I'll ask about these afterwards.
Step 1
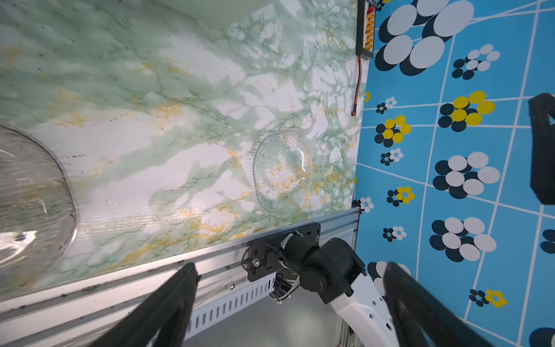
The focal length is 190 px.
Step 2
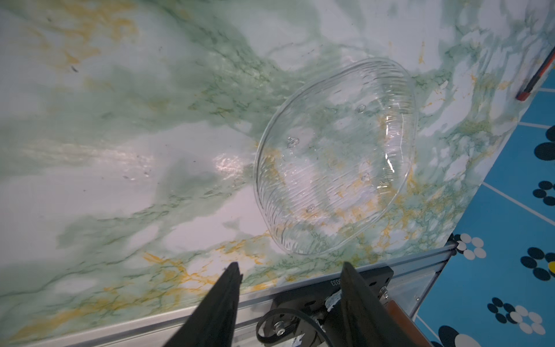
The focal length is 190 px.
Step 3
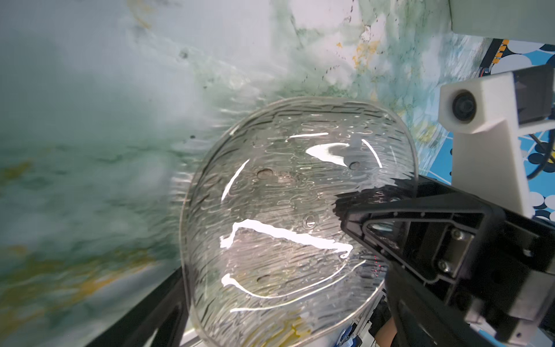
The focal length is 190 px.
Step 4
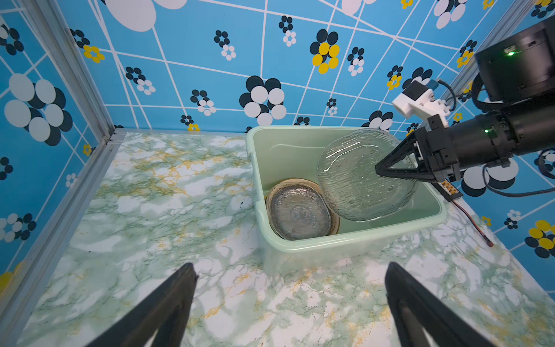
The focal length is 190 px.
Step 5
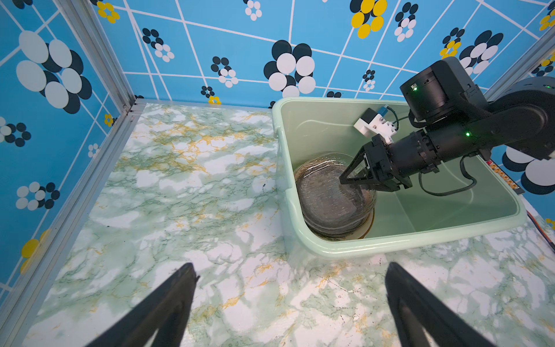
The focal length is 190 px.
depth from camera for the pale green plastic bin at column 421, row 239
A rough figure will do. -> 227 mm
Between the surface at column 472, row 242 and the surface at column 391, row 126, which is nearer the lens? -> the surface at column 391, row 126
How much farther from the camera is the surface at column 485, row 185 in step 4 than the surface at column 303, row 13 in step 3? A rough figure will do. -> 602 mm
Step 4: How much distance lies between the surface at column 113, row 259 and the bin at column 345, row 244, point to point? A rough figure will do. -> 424 mm
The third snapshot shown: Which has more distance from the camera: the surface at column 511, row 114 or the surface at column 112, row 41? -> the surface at column 511, row 114
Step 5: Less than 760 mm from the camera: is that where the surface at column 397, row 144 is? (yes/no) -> yes
